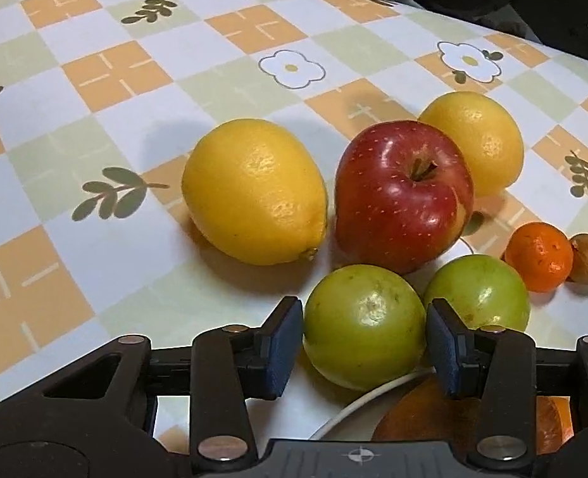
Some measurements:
Depth-wise, how much farther is the spot at pixel (x=483, y=33) than the spot at pixel (x=166, y=405)? Roughly is fine. Spell it out.
Twenty-two centimetres.

Estimate how far from the lens the spot at pixel (x=161, y=435) is. Roughly is fine. Spell it out.
Sixteen centimetres.

When you look at this photo, can you tell me which of the two, the spot at pixel (x=436, y=310) or the red apple seen at (x=404, y=197), is positioned farther away from the camera that took it?
The red apple seen at (x=404, y=197).

